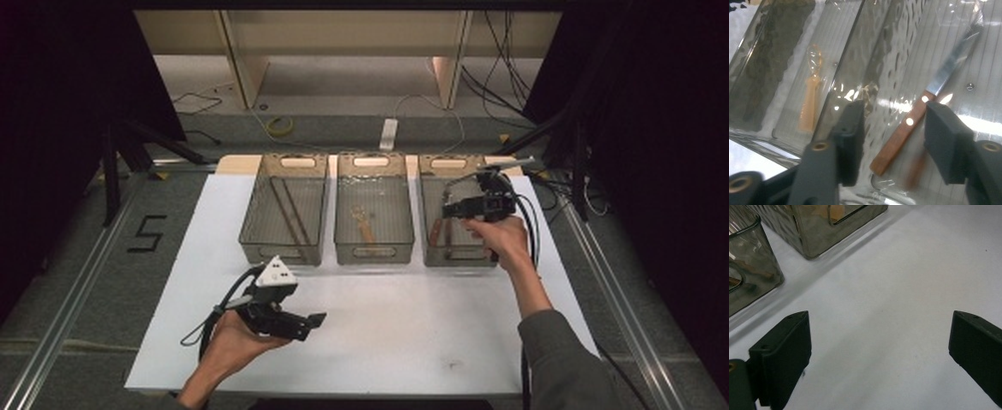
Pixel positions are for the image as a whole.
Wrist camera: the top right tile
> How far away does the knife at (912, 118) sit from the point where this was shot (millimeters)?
Maybe 188 mm.
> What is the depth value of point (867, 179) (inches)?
About 7.9 in.
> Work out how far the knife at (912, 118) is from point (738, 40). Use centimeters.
It comes to 39.5 cm.
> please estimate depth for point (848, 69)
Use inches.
Depth: 7.0 in.
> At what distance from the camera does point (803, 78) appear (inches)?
Point (803, 78) sits about 11.8 in away.
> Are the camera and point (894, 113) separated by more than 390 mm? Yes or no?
no
